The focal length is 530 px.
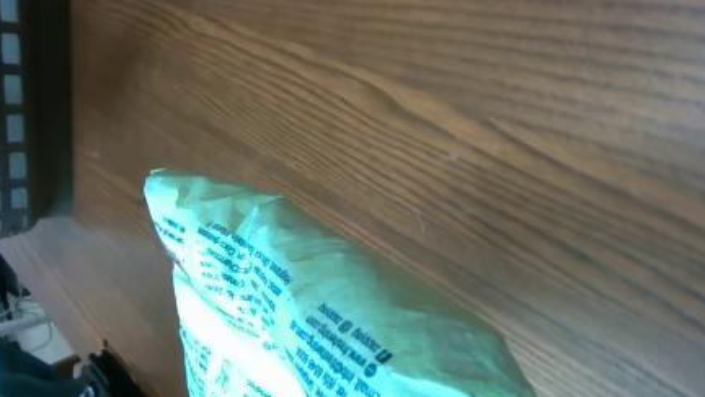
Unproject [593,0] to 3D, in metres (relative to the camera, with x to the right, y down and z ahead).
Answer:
(0.094, -0.077, 0.204)

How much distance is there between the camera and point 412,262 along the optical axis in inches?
10.97

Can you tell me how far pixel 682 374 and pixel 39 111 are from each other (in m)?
0.575

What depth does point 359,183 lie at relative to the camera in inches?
11.73

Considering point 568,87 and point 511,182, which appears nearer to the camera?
point 568,87

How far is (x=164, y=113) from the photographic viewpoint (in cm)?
43.6

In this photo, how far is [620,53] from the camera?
7.80 inches

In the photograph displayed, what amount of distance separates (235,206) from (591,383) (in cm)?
18.2

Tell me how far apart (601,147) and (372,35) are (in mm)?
133

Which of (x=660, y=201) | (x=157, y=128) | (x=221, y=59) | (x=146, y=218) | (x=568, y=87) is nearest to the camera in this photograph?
(x=660, y=201)

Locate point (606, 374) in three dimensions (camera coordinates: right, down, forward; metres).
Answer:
(0.107, 0.075, 0.212)

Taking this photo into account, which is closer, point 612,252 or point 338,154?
point 612,252

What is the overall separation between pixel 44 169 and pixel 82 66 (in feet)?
0.375

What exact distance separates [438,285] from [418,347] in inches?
7.82

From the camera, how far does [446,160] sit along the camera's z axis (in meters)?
0.257

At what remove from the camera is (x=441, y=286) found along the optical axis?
266 millimetres

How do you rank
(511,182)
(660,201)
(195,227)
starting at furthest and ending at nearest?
(511,182) → (660,201) → (195,227)

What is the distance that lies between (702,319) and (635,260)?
0.032 m

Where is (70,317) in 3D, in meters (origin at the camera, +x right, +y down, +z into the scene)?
(-0.332, 0.142, 0.643)

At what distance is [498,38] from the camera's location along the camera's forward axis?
23.3 cm

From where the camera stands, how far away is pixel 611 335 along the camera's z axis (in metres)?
0.209

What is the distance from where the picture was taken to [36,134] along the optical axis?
543 mm
